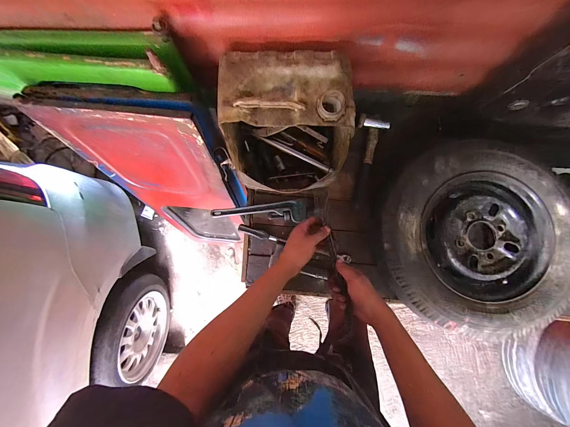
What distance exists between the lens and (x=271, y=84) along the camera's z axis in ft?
1.708

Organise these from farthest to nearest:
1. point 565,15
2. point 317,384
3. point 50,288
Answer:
point 50,288
point 565,15
point 317,384

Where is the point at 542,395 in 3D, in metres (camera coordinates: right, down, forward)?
(1.179, 0.834, 1.117)

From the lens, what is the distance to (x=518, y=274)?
61.9cm

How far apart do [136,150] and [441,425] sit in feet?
2.628

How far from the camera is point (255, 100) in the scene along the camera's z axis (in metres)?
0.478

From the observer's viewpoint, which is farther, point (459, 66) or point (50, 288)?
point (50, 288)

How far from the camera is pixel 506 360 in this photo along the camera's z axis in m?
1.269

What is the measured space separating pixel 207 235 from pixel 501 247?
115.3 cm

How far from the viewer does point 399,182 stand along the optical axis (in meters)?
0.620

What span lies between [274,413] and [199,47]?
65.8cm

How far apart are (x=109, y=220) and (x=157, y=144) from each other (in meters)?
0.656

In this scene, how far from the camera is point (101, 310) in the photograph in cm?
93.1

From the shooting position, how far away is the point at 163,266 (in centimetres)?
148.0

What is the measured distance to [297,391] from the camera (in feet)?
1.128

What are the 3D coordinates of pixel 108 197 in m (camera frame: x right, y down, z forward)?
(-0.744, -0.067, 1.027)

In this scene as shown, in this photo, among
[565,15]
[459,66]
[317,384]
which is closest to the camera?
[317,384]

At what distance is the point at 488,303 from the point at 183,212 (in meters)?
1.047

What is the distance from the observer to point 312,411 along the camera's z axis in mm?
312

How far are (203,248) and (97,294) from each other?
0.615m

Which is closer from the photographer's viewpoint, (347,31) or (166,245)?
(347,31)

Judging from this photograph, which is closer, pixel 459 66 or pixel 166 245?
pixel 459 66

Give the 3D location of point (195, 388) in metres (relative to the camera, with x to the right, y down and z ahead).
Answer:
(-0.123, 0.240, 0.334)
